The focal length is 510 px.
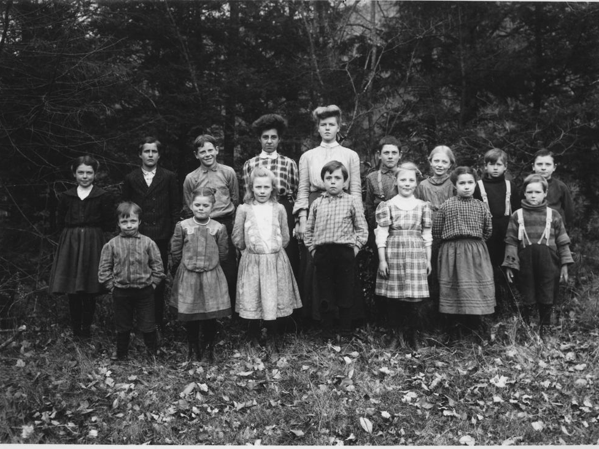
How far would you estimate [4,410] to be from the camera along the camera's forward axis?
399 centimetres

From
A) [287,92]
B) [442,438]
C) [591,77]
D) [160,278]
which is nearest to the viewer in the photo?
[442,438]

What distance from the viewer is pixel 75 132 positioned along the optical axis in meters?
6.31

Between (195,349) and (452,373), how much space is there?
249cm

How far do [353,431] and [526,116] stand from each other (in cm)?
561

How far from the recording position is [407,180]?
4997 mm

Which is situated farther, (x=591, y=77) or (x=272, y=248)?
(x=591, y=77)

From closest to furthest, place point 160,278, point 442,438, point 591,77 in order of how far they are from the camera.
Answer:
point 442,438 < point 160,278 < point 591,77

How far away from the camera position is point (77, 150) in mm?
6173

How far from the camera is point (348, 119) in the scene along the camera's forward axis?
27.7 feet

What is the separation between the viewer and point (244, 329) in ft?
18.9

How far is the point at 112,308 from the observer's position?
252 inches

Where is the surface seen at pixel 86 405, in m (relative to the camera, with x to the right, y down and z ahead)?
(-1.76, 1.49, 4.17)

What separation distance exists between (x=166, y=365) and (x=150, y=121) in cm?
365

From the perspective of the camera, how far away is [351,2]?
9.03m

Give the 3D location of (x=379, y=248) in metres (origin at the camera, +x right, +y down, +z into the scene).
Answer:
(0.79, 0.24, 4.97)

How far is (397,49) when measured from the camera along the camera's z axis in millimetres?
8904

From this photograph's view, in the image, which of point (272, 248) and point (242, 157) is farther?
point (242, 157)

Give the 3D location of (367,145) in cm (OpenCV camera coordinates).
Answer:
(115, -133, 846)

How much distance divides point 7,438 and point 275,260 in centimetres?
259

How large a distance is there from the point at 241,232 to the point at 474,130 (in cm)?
451

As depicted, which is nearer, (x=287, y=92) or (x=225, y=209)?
(x=225, y=209)

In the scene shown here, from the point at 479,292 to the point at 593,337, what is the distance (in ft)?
4.81
